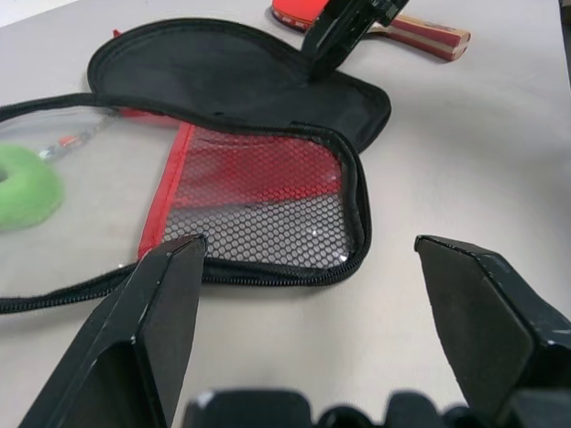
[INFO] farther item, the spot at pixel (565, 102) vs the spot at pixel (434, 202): The spot at pixel (565, 102).
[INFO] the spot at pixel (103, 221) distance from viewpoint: 21 cm.
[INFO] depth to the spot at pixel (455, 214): 22 cm.
